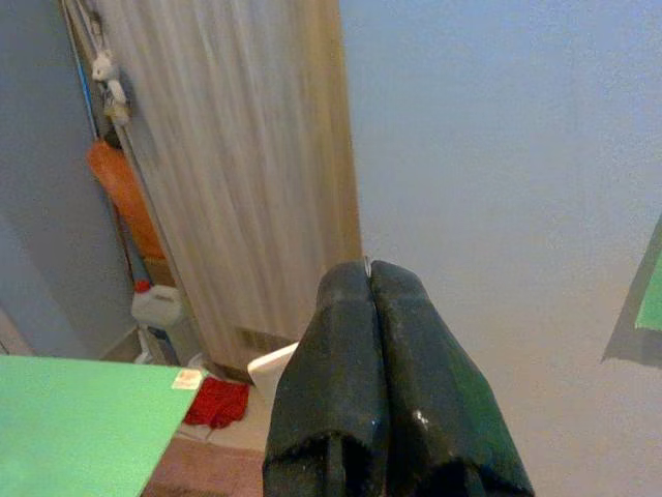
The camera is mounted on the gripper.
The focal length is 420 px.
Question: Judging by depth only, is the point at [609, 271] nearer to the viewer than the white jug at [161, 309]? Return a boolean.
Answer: true

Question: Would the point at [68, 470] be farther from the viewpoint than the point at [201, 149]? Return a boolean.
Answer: false

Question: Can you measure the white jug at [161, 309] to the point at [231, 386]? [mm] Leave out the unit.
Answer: 257

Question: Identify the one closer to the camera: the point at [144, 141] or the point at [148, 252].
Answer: point at [144, 141]

